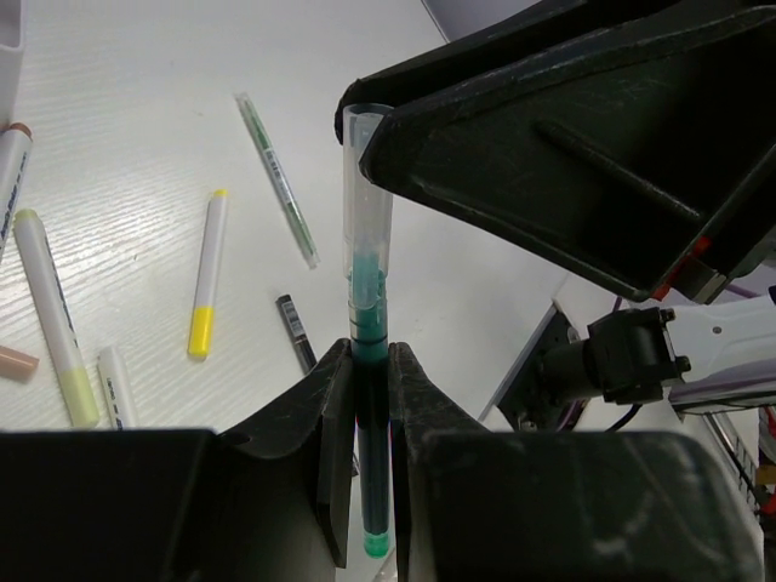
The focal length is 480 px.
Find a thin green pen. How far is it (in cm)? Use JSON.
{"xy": [249, 114], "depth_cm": 38.6}
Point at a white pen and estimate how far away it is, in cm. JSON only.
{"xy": [28, 227], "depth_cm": 25.9}
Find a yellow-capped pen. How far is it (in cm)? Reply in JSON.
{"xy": [203, 315], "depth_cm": 30.5}
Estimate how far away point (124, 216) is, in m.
0.299
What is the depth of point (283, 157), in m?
0.399
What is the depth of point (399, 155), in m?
0.090
